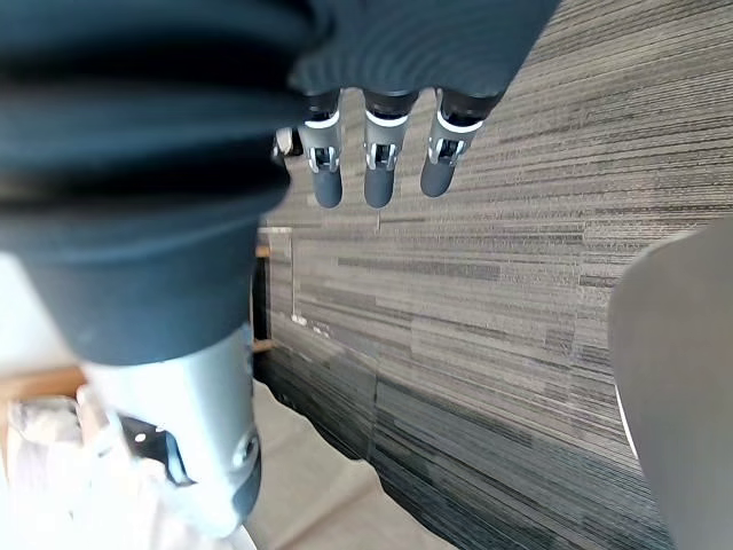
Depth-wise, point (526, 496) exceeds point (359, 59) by 23.0 inches.
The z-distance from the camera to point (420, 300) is 32.1 inches.
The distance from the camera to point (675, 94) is 18.0 inches.
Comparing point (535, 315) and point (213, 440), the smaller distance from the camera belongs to point (213, 440).
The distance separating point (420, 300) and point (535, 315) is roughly 10.3 inches.
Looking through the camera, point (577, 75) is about 21.5 inches away.
